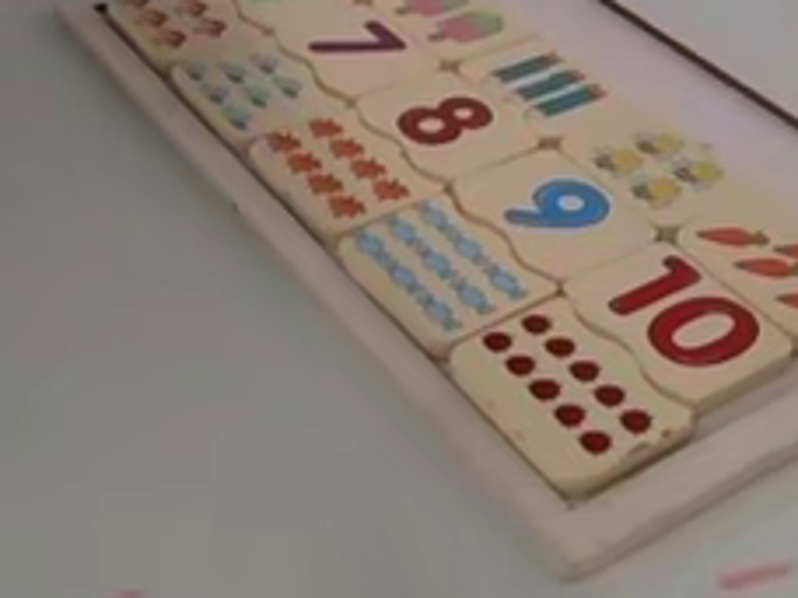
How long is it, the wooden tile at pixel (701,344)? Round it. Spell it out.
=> Three centimetres
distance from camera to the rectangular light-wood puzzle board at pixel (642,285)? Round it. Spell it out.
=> Twenty-five centimetres
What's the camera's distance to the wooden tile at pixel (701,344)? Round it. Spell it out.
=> Twenty-four centimetres
